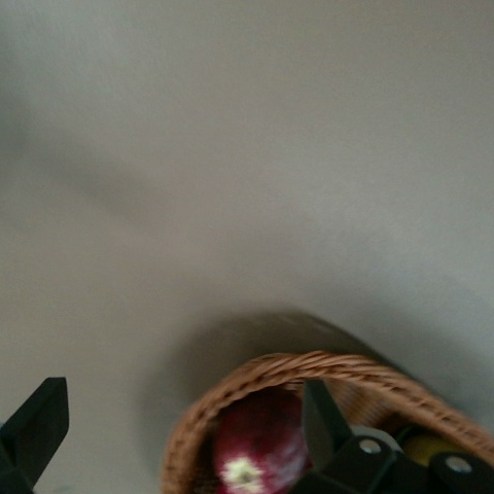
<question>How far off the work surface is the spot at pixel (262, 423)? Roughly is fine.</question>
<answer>7 cm</answer>
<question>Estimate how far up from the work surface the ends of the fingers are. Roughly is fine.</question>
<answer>18 cm</answer>
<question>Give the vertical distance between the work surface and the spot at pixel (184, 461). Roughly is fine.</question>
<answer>6 cm</answer>
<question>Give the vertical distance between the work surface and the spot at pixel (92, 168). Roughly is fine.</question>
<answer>0 cm</answer>
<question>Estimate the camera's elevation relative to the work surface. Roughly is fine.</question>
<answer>33 cm</answer>
